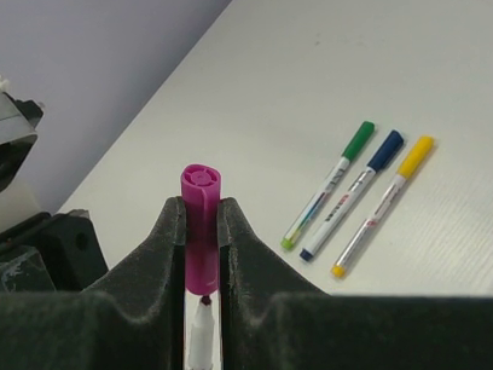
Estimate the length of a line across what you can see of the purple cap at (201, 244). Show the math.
True size ≈ 3.8 cm
Opposite edges: (201, 165), (201, 295)
Apparent size = 295 - 165 = 130 px
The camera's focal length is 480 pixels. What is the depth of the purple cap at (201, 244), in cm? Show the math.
Depth = focal length × true size / apparent size = 480 × 3.8 / 130 = 14.0 cm
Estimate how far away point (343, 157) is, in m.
0.444
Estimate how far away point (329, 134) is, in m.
0.482
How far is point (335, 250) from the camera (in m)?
0.406
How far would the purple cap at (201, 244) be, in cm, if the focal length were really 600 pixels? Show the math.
Depth = focal length × true size / apparent size = 600 × 3.8 / 130 = 17.5 cm
